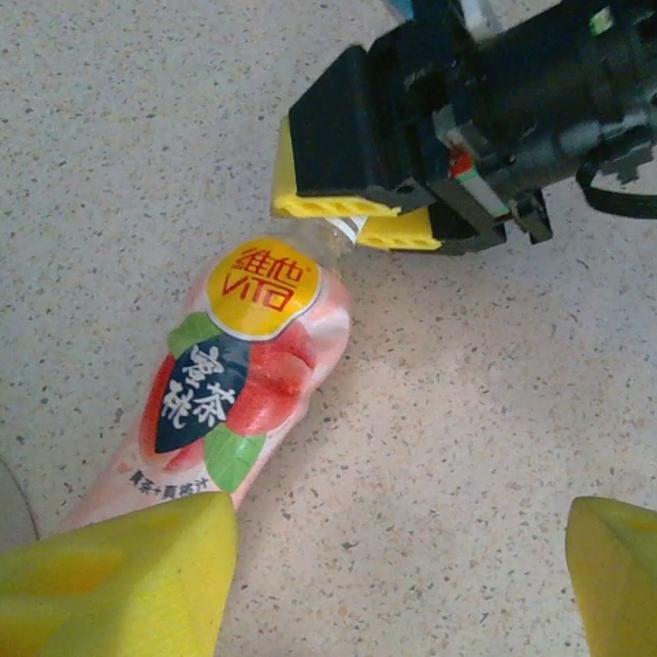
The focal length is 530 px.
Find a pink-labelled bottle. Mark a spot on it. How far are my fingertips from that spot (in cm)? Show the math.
Where the fingertips would meet: pixel (400, 523), depth ≈ 9.3 cm
Pink-labelled bottle: pixel (260, 336), depth ≈ 20.6 cm
Ahead = object depth - fingertip depth = 20.6 - 9.3 = 11.3 cm
Right of the fingertips ≈ -5.2 cm
Down from the fingertips ≈ -3.1 cm
Straight-line distance = √(ahead² + right² + down²) = √(11.3² + (-5.2)² + (-3.1)²) = 12.8 cm
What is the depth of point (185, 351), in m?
0.208
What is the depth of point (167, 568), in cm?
6.8
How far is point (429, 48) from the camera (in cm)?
16.2
